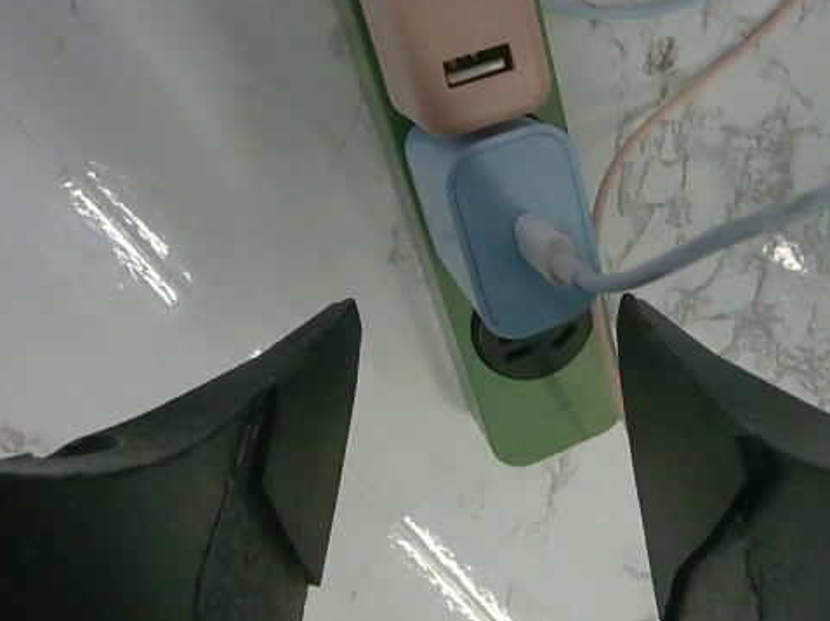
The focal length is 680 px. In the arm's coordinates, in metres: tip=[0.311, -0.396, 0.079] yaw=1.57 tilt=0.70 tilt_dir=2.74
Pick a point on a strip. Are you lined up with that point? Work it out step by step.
Strip: pixel (537, 413)
Going straight down, the gripper lands at: (486, 318)
Error right in the picture ≈ 0.027 m
Error up in the picture ≈ -0.048 m
Picture right, in the arm's axes = (cos(yaw), sin(yaw)) = (cos(1.57), sin(1.57)) = (0.001, 1.000)
Picture up, in the arm's axes = (-sin(yaw), cos(yaw)) = (-1.000, 0.001)
Move = error right · picture right + error up · picture up = 0.027 · (0.001, 1.000) + (-0.048) · (-1.000, 0.001) = (0.048, 0.027) m
Target = tip + move = (0.311, -0.396) + (0.048, 0.027) = (0.359, -0.369) m
Distance to move = √(0.048² + 0.027²) = 0.055 m
Lined up (within 0.02 m)? 0.055 ≥ 0.02, so no
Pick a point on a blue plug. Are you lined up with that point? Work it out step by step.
Blue plug: pixel (504, 231)
Going straight down, the gripper lands at: (486, 318)
Error right in the picture ≈ 0.000 m
Error up in the picture ≈ 0.022 m
Picture right, in the arm's axes = (cos(yaw), sin(yaw)) = (cos(1.57), sin(1.57)) = (0.001, 1.000)
Picture up, in the arm's axes = (-sin(yaw), cos(yaw)) = (-1.000, 0.001)
Move = error right · picture right + error up · picture up = 0.000 · (0.001, 1.000) + 0.022 · (-1.000, 0.001) = (-0.022, 0.000) m
Target = tip + move = (0.311, -0.396) + (-0.022, 0.000) = (0.289, -0.396) m
Distance to move = √((-0.022)² + 0.000²) = 0.022 m
Lined up (within 0.02 m)? 0.022 ≥ 0.02, so no
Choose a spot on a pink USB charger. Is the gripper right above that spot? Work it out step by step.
Pink USB charger: pixel (447, 6)
Going straight down, the gripper lands at: (486, 318)
Error right in the picture ≈ -0.012 m
Error up in the picture ≈ 0.063 m
Picture right, in the arm's axes = (cos(yaw), sin(yaw)) = (cos(1.57), sin(1.57)) = (0.001, 1.000)
Picture up, in the arm's axes = (-sin(yaw), cos(yaw)) = (-1.000, 0.001)
Move = error right · picture right + error up · picture up = -0.012 · (0.001, 1.000) + 0.063 · (-1.000, 0.001) = (-0.063, -0.012) m
Target = tip + move = (0.311, -0.396) + (-0.063, -0.012) = (0.248, -0.408) m
Distance to move = √((-0.063)² + (-0.012)²) = 0.064 m
Lined up (within 0.02 m)? 0.064 ≥ 0.02, so no
